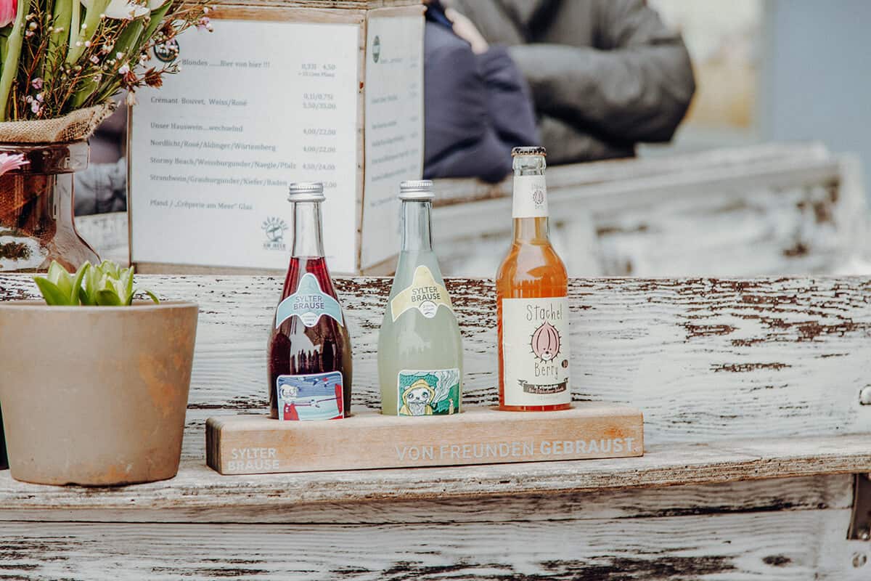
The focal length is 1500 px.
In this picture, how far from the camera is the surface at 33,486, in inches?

46.8 inches

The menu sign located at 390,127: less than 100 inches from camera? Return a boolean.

true

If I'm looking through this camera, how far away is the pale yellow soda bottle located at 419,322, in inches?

51.0 inches

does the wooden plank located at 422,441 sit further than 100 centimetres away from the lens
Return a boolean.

true

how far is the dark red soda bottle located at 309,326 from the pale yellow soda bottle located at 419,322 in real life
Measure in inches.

3.8 inches

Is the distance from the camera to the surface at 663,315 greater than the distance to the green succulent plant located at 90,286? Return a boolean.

true

